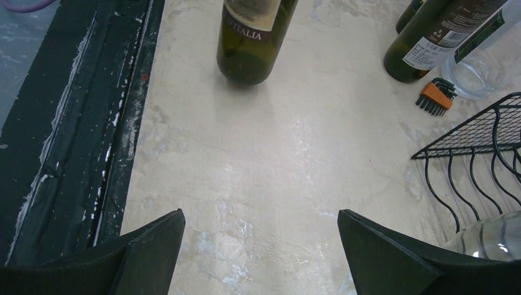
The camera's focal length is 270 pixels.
left or right of the jaws: the white label at x=427, y=55
Right

how far is the bottle at x=255, y=18 off the gripper centerline, left or right?
Left: 0.4 cm

Advance the TCP 10 cm along its approach direction: would it remain short of the white label at x=427, y=55?
Yes

Teleop check — nudging the hand 9 cm forward, would it still be short of the bottle at x=255, y=18?
Yes

